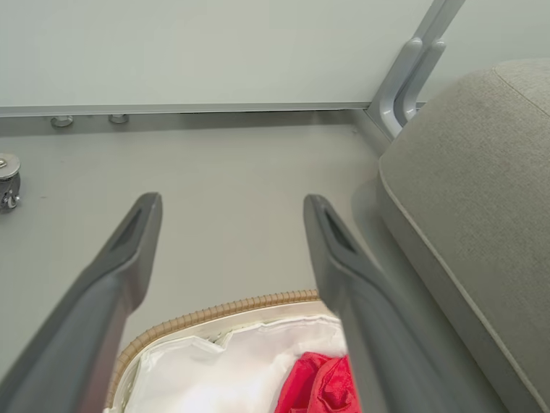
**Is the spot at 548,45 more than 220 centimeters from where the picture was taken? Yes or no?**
no

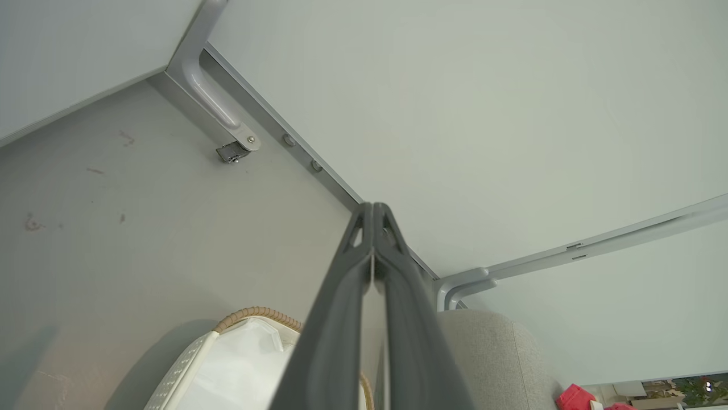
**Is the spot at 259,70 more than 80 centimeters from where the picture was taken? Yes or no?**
no

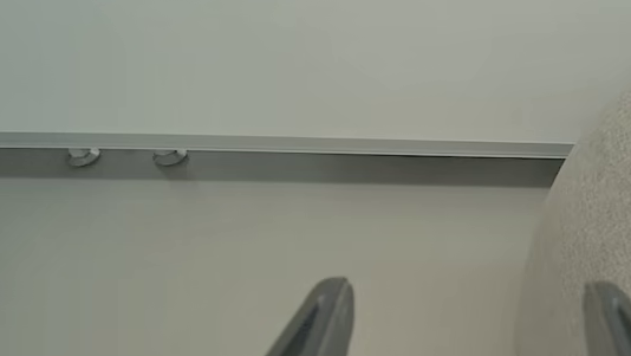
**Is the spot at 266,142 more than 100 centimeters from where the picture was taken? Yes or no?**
no

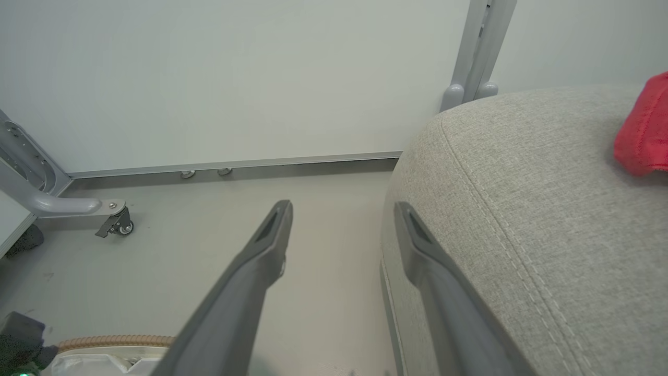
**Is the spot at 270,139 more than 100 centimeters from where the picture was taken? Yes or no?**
no

